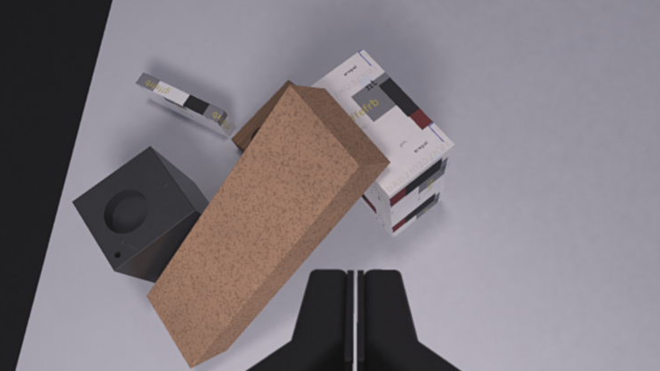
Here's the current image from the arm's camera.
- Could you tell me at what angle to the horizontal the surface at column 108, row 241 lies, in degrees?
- 0 degrees
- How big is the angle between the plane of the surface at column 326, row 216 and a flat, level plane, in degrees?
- 90 degrees
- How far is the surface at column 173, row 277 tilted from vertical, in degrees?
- 54 degrees
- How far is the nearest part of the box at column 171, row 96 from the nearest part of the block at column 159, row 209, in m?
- 0.048 meters
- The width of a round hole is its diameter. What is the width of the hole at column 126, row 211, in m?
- 0.031 meters
